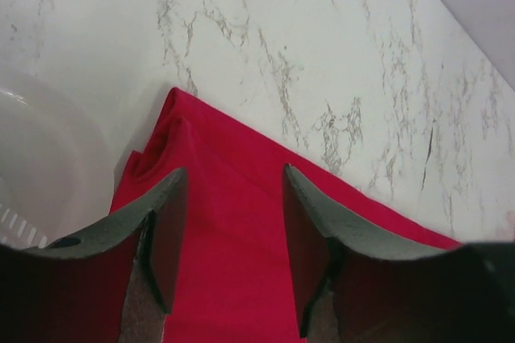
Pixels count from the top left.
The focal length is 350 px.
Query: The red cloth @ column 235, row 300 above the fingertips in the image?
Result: no
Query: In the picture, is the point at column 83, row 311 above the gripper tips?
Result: no
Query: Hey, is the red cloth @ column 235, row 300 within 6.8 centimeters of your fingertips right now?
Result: no
